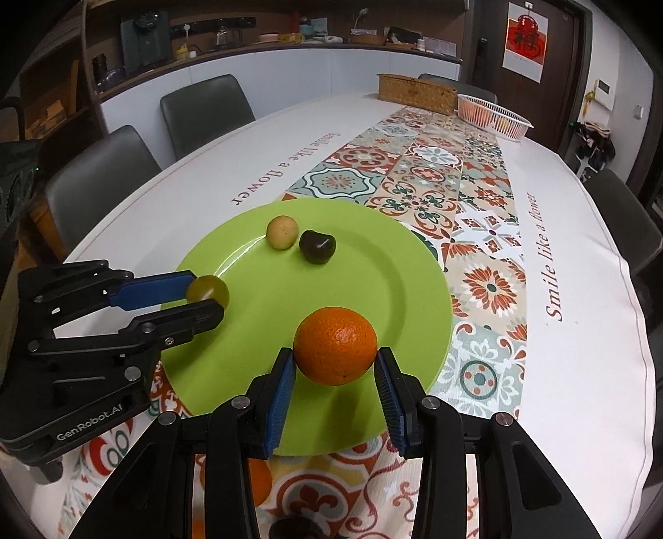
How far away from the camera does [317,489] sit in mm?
113

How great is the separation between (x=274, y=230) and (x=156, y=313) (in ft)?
0.422

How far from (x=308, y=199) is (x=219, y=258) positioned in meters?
0.103

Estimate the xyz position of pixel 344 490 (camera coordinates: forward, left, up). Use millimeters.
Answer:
(113, -5, -119)

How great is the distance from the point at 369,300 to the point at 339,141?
34.0 cm

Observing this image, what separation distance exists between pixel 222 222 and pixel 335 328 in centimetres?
21.7

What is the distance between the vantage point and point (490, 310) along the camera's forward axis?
18.8cm

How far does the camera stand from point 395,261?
20.0 cm

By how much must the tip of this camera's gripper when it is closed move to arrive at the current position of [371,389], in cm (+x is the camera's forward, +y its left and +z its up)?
(1.1, -2.0, -2.5)

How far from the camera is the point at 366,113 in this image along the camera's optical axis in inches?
21.42

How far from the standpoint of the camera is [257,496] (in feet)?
0.303

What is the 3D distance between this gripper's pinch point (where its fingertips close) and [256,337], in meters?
0.070

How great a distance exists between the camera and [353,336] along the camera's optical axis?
0.105 metres

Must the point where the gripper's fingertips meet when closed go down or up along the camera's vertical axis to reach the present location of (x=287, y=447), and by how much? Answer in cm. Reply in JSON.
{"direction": "down", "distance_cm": 4.9}

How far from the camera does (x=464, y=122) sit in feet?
1.913

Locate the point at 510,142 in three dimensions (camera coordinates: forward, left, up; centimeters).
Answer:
(52.4, -50.8, 41.4)

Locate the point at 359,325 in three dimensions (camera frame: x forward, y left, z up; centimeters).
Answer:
(11.0, -1.1, -1.7)

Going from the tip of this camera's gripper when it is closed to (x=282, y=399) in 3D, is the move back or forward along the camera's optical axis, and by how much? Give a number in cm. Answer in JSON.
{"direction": "back", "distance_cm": 4.1}

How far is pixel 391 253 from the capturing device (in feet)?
0.673

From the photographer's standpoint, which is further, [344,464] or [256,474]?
[344,464]

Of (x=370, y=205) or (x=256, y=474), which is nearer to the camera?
(x=256, y=474)

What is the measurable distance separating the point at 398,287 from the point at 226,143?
1.522 feet

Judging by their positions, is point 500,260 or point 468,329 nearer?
point 468,329

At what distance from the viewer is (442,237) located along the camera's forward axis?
9.57 inches

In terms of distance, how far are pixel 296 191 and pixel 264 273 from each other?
13.5 cm

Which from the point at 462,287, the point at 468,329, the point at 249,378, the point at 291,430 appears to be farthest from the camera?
the point at 462,287

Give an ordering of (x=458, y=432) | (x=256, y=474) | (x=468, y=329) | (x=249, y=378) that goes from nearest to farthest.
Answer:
(x=458, y=432)
(x=256, y=474)
(x=249, y=378)
(x=468, y=329)
